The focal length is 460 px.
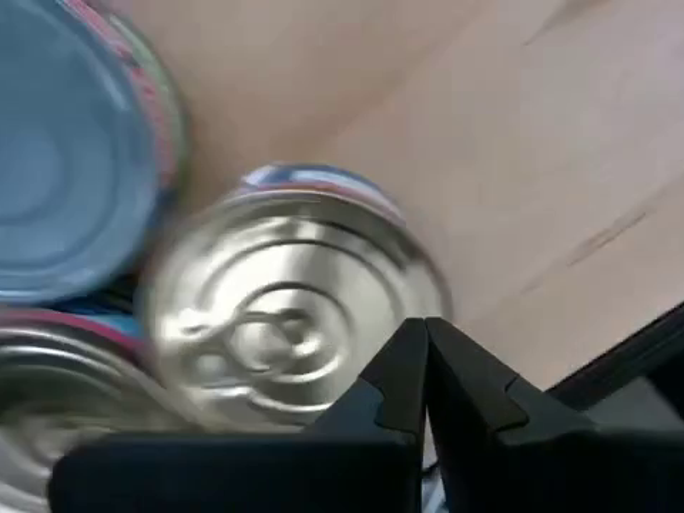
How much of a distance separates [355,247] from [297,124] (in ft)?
0.170

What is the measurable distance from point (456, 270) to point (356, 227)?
65 mm

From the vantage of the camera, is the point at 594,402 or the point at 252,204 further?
the point at 594,402

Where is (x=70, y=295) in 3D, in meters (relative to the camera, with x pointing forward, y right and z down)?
(0.151, -0.084, 0.012)

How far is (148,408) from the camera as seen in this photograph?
14.6 cm

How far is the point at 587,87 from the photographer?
0.470 ft

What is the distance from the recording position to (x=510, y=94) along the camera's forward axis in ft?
0.476

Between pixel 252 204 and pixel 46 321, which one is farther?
pixel 46 321

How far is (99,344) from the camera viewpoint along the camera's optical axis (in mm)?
142

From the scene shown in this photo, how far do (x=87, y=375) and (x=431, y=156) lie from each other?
0.416 feet

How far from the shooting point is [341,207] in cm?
12.0

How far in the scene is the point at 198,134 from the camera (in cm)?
15.4

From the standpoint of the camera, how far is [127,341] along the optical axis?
14.1cm

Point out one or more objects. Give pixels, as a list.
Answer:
- blue-lidded tin (26, 143)
- shiny-lidded tin (284, 321)

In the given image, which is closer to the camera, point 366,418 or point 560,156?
point 366,418

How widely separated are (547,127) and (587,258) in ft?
0.180

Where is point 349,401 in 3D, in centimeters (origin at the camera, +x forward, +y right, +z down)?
(6.6, 0.1, 2.1)

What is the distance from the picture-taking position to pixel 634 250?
0.548 ft
